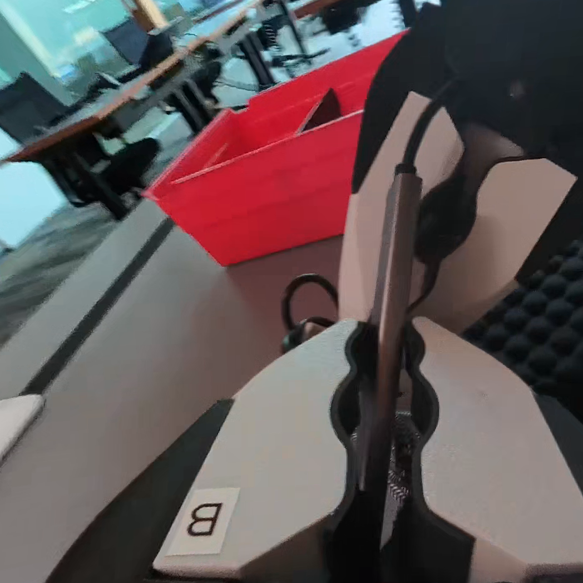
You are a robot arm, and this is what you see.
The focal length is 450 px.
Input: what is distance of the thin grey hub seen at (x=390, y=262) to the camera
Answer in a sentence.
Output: In camera coordinates, the thin grey hub seen at (x=390, y=262) has a depth of 12.5 centimeters.
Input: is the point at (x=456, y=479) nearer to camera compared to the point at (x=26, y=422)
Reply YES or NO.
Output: YES
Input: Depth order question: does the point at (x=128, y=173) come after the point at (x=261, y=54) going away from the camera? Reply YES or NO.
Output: NO
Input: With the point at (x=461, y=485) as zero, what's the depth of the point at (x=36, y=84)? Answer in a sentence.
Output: Measured from the camera, the point at (x=36, y=84) sits behind the point at (x=461, y=485) by 314.3 centimeters.
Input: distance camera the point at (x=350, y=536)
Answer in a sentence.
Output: By my estimate, the point at (x=350, y=536) is 6.6 centimeters from the camera.
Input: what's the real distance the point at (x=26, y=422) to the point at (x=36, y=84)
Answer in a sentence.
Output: The estimated distance from the point at (x=36, y=84) to the point at (x=26, y=422) is 322.3 centimeters.
